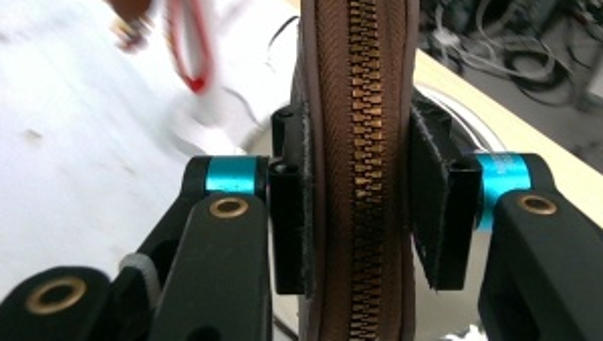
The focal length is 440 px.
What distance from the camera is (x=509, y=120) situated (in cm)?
36.6

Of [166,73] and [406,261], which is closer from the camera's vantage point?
[406,261]

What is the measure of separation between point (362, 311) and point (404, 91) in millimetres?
56

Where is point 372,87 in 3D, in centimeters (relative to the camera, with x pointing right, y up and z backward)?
(1.7, 2.0, -10.3)

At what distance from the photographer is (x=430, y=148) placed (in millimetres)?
92

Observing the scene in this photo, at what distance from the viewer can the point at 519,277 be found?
0.068 meters

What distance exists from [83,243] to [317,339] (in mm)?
193

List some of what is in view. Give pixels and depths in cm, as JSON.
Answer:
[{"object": "brown zippered pouch", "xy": [353, 124], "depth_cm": 10.3}]

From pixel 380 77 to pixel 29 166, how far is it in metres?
0.269

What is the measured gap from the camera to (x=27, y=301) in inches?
2.33

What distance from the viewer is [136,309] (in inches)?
2.73

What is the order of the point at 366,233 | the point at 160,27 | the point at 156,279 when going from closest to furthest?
the point at 156,279
the point at 366,233
the point at 160,27

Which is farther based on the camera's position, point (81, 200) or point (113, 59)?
point (113, 59)

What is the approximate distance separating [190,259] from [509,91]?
1.471 m

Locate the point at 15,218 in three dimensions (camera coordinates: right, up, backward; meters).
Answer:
(-0.169, -0.028, -0.266)

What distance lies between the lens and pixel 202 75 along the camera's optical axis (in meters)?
0.242

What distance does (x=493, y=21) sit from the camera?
1.522m

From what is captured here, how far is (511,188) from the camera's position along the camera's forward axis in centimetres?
8.6
